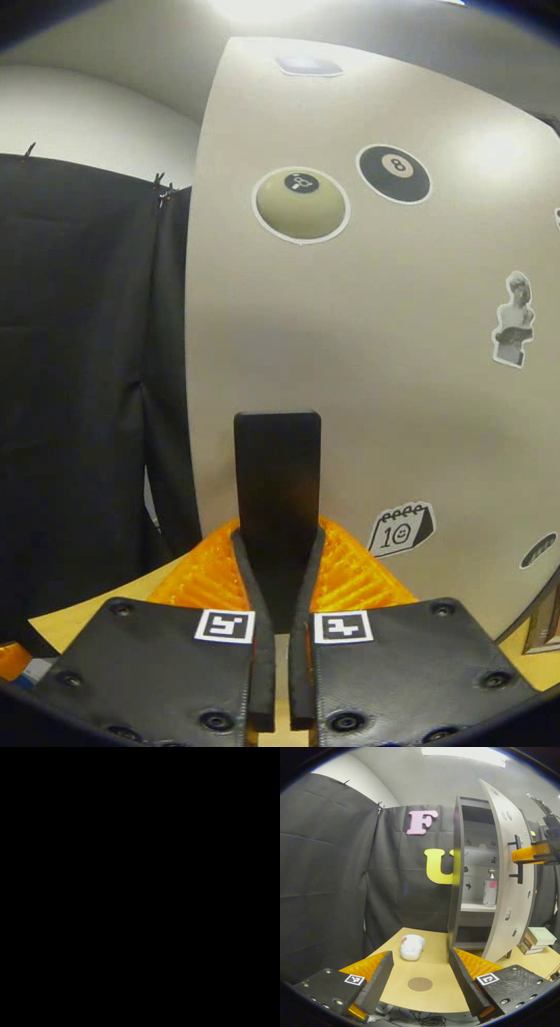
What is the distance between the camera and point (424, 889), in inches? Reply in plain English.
Approximately 40.4 inches.
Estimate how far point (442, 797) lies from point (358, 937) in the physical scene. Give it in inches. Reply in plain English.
Straight line: 120.7 inches.
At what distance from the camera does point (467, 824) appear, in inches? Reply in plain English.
Close to 28.9 inches.
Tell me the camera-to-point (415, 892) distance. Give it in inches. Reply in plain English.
The camera is 40.9 inches from point (415, 892).
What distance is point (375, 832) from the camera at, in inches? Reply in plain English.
It's 43.2 inches away.
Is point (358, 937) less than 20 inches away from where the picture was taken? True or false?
False.
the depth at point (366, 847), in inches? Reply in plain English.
Close to 40.8 inches.
